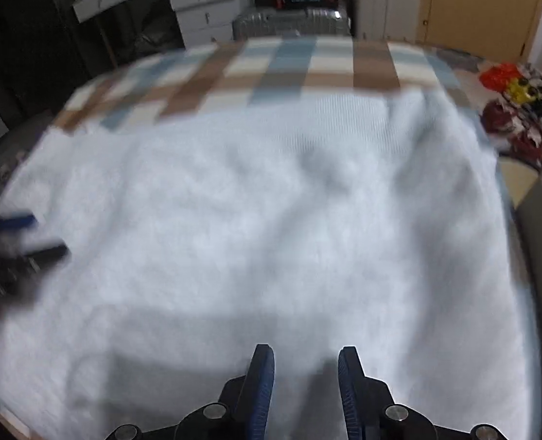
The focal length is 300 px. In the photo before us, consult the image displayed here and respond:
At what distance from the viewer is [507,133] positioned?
0.82m

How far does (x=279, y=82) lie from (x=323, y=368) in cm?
36.0

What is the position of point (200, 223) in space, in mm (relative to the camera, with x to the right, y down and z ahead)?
(-44, 1, 183)

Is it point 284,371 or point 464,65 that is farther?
point 464,65

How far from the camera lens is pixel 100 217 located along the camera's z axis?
0.21m

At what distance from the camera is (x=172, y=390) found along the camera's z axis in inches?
4.93

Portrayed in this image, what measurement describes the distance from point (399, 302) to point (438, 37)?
2.03 metres

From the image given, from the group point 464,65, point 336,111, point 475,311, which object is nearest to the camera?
point 475,311

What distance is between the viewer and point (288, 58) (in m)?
0.43

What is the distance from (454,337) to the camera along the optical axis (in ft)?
0.38

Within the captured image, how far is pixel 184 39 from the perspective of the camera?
1331 mm

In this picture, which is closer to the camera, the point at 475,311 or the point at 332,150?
the point at 475,311

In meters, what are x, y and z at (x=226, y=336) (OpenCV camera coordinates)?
(-0.023, 0.056, 0.139)

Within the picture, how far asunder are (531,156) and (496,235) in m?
0.91

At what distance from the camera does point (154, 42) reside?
141.2 centimetres

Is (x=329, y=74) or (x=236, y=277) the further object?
(x=329, y=74)

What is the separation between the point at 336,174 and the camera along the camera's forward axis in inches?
7.47

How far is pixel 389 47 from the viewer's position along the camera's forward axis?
431 millimetres

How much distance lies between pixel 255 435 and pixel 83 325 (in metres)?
0.14

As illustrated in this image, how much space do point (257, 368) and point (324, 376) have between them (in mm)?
42

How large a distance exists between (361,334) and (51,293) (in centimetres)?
20.4

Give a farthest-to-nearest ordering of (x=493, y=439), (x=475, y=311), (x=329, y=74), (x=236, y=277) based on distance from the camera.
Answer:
(x=329, y=74), (x=236, y=277), (x=475, y=311), (x=493, y=439)

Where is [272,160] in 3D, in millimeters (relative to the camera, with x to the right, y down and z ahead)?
(1, -41, 206)
